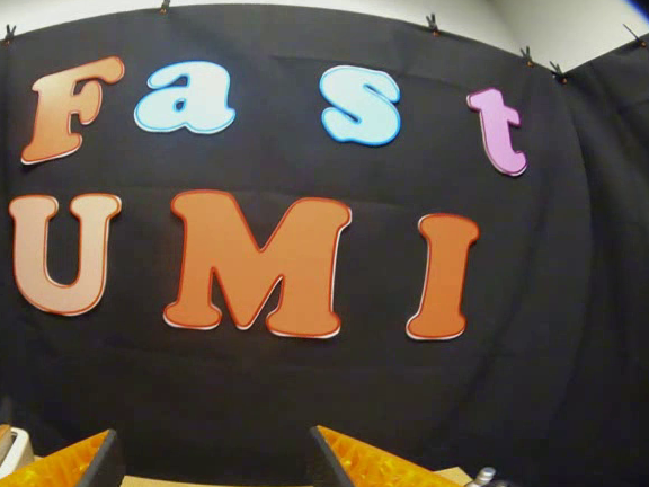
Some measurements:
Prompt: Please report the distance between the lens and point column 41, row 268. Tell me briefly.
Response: Point column 41, row 268 sits 64.8 cm from the camera.

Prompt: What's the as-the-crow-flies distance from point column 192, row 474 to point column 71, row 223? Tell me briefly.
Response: The distance separating point column 192, row 474 and point column 71, row 223 is roughly 72.7 cm.

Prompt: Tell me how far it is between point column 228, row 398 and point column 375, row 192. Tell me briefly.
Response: The distance from point column 228, row 398 to point column 375, row 192 is 58.4 cm.

